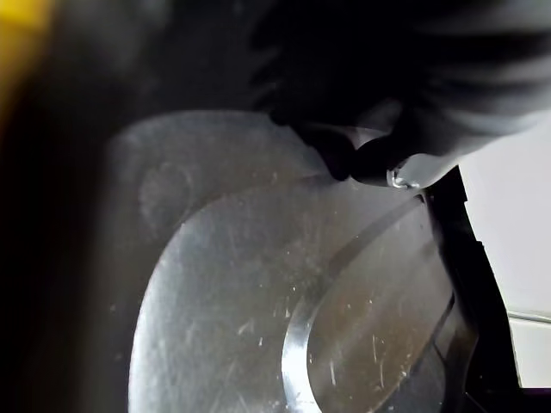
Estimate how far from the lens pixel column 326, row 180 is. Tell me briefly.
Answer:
10.6 centimetres or so.
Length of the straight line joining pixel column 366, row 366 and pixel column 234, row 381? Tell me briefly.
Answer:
Just about 6.4 centimetres.
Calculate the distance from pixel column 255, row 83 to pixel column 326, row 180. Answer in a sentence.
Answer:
That's roughly 4.5 centimetres.
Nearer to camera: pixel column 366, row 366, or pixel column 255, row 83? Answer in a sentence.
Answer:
Pixel column 255, row 83 sits closer.
